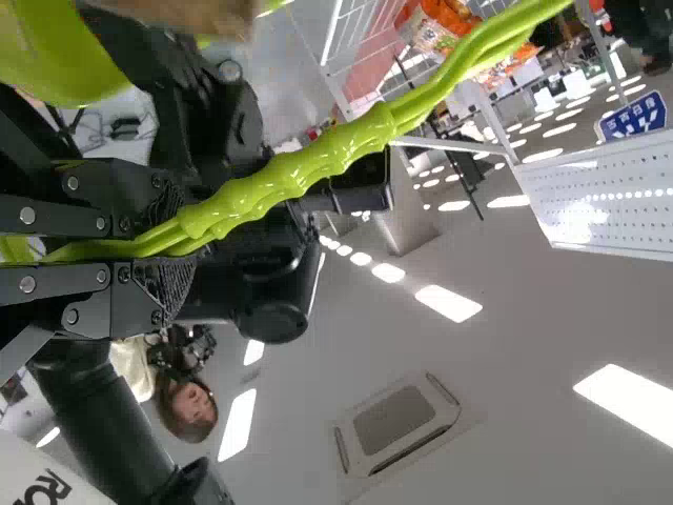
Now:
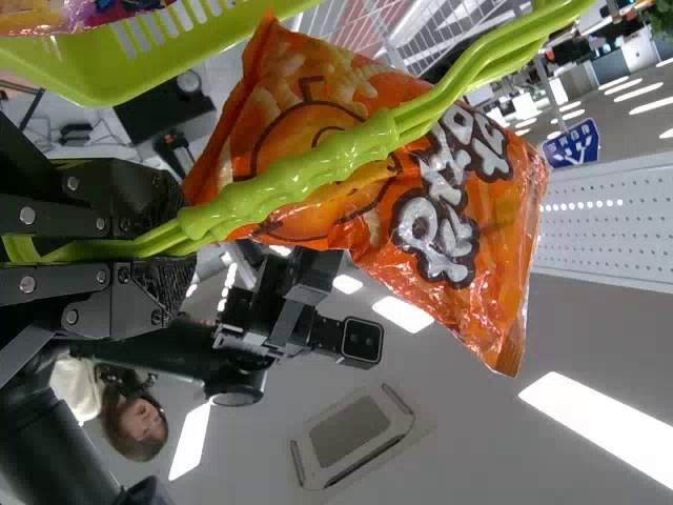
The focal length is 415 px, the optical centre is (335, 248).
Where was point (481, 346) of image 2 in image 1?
moved
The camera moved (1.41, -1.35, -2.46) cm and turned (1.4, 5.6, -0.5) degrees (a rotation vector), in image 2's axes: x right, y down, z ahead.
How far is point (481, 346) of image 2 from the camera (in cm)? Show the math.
Same point in image 1: it moved, so can't triangulate
Depth ~ 21.5 cm
